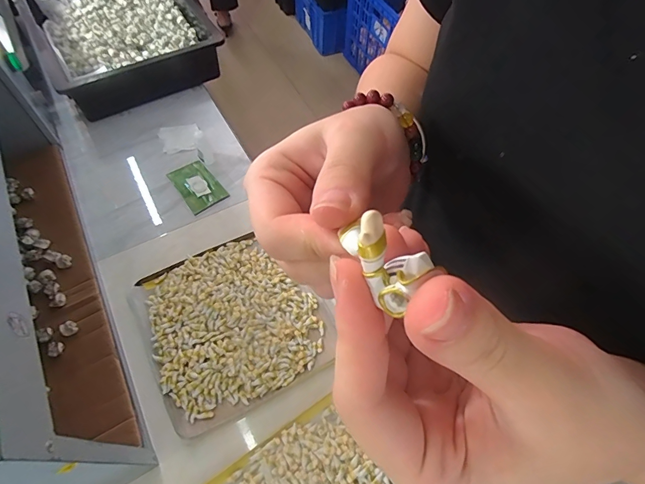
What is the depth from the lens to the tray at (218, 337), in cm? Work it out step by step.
Edge pixels: (159, 386), (331, 311)
True span parallel to the image plane ~ 26.6 cm
Span in the image = sqrt((331 - 159)**2 + (386 - 311)**2) = 188 px
Focal length ~ 380 px
Depth = focal length * true span / span in the image = 380 * 26.6 / 188 = 53.8 cm
